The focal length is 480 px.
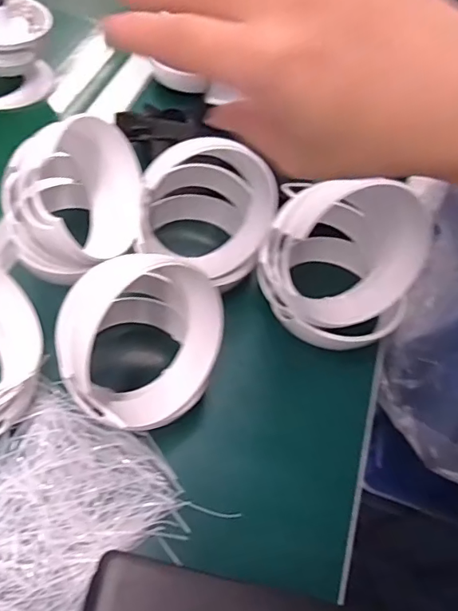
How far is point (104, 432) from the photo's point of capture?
0.36 meters

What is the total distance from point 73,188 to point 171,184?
0.340 feet

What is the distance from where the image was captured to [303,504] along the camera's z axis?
36.9cm

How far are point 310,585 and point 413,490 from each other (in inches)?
10.10

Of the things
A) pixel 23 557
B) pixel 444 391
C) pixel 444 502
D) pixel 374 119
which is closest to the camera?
pixel 374 119

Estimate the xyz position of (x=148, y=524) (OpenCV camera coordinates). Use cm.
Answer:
(-5.8, 15.5, 32.5)

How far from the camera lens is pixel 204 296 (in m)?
0.35

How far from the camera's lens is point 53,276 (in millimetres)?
431

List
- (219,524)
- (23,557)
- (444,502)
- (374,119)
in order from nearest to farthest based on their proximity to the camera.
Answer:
(374,119) < (23,557) < (219,524) < (444,502)

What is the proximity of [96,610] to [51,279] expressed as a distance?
0.30 meters

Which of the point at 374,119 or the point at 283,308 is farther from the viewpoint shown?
the point at 283,308

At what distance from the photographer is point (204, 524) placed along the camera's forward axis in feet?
1.11

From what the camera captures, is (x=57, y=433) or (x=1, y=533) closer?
(x=1, y=533)

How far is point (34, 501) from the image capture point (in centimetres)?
31.6

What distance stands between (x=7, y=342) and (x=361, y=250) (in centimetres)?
33.3

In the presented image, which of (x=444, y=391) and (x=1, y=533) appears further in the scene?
(x=444, y=391)

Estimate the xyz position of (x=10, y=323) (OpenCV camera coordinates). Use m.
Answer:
(-0.173, 0.015, 0.356)

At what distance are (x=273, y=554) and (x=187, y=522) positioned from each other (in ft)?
0.21

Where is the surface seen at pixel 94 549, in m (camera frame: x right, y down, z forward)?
(-0.092, 0.166, 0.305)

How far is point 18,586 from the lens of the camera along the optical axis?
28.5cm

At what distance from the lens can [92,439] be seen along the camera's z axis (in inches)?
13.85

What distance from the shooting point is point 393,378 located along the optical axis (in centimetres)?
45.7

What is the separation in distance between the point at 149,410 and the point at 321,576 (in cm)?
16.3
